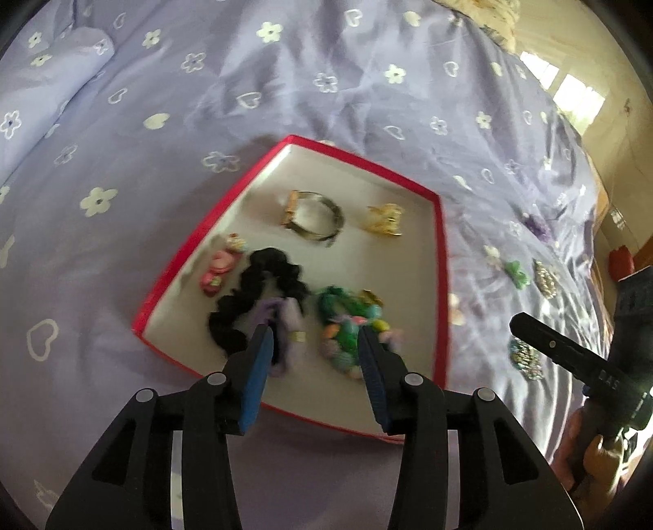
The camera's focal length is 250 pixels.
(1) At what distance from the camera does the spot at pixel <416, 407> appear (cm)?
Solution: 6.4
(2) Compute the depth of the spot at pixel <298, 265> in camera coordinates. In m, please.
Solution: 0.197
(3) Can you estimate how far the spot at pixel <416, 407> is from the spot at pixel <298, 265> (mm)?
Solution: 147
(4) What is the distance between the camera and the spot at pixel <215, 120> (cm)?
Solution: 28.6
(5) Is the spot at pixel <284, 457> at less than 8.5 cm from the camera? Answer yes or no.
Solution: no
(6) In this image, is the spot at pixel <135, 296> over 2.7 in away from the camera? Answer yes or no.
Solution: yes
